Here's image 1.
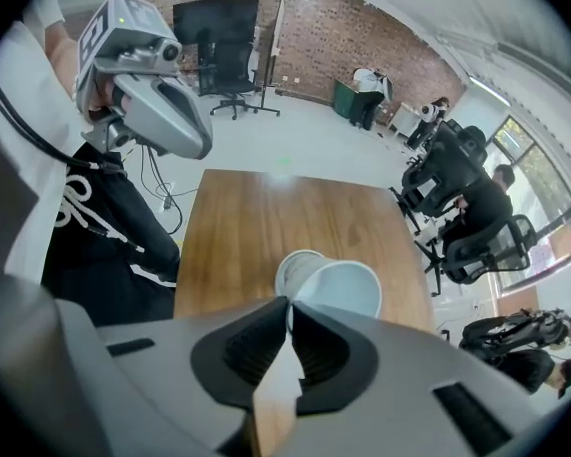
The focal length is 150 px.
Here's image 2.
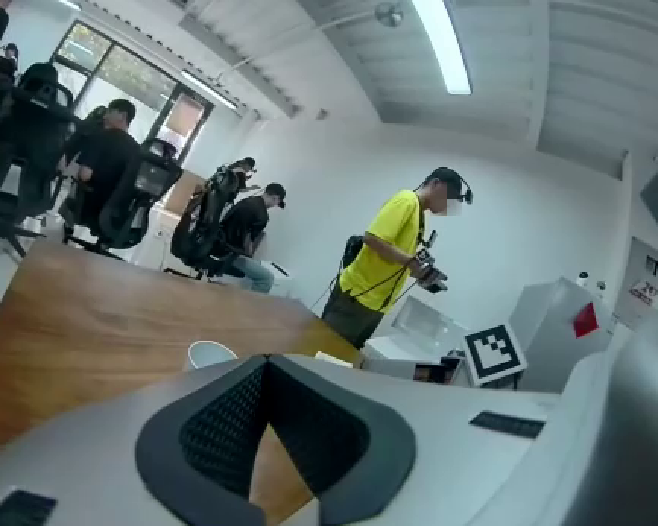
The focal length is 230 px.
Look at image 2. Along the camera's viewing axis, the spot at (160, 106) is 3.09 m out.
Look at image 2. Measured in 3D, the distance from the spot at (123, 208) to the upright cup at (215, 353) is 1.46 m.
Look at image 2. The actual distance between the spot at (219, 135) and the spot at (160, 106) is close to 1.44 m.
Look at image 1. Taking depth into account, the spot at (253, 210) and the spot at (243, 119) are 2.27 m apart.
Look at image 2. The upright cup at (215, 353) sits 0.30 m from the camera.
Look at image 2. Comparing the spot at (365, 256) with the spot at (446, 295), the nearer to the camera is the spot at (365, 256).
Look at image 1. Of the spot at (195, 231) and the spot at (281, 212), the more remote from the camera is the spot at (281, 212).
